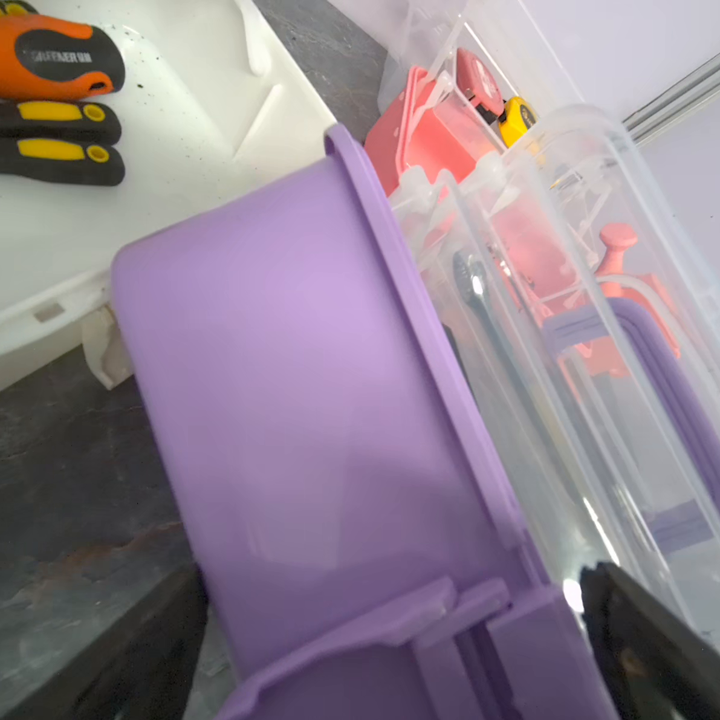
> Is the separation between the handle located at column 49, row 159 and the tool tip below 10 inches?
Yes
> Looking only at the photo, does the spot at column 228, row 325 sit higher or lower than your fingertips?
Higher
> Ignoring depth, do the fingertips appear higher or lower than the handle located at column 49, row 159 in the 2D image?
Lower
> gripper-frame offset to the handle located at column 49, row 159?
5.8 inches left, 3.2 inches up and 5.3 inches forward
